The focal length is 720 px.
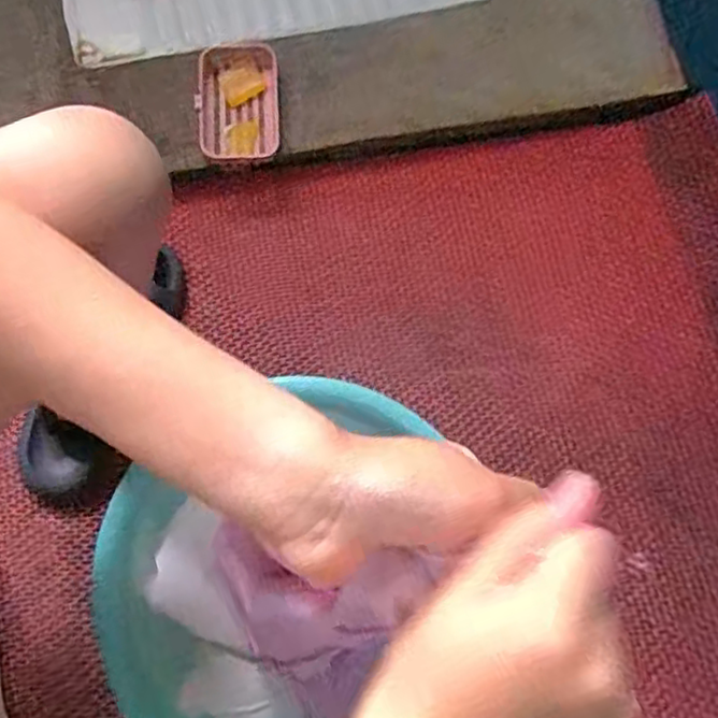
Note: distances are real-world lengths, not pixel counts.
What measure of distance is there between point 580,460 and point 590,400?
0.065 metres

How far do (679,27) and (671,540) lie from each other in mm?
550

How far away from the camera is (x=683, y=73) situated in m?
0.843

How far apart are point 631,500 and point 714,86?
1.507 feet

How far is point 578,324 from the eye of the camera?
83.0cm

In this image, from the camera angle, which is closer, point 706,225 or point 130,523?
point 130,523

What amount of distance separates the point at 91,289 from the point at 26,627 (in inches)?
21.48

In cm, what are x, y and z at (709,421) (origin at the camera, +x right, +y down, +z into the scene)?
(35.2, 6.2, 81.5)

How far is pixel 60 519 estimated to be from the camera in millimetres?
686

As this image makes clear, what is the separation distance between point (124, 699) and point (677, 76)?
2.738 ft

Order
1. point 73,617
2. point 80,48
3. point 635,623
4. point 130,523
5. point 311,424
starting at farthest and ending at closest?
point 635,623
point 80,48
point 73,617
point 130,523
point 311,424

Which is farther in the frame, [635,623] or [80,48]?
[635,623]

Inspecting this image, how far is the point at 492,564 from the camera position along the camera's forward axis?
0.274 meters

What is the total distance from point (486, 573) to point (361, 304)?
571 millimetres

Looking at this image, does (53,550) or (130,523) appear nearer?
(130,523)

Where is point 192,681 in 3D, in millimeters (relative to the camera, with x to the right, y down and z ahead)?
(-137, 258, 583)

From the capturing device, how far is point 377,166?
80.4 cm

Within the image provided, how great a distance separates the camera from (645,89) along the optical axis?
83.6cm

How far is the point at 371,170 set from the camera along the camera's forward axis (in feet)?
2.631

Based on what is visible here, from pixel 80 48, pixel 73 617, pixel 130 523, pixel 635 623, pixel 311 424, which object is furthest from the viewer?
pixel 635 623

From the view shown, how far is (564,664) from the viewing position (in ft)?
0.819

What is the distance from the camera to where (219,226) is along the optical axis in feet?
2.527

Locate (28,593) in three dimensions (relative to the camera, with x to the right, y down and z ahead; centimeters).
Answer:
(-32.6, 23.0, 68.2)
